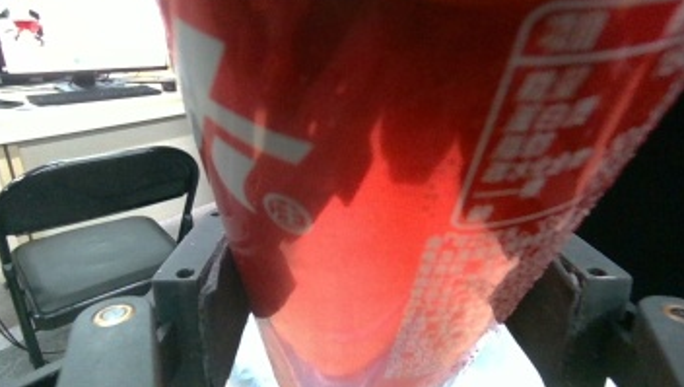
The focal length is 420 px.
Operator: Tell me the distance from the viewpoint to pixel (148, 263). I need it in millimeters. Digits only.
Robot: 1128
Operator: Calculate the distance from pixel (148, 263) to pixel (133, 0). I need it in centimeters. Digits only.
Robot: 113
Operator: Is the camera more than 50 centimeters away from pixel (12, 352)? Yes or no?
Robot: Yes
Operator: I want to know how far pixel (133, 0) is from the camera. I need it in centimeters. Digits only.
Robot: 166
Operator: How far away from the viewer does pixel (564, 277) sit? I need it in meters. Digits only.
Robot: 0.08
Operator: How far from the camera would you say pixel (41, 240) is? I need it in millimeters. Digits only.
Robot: 1172
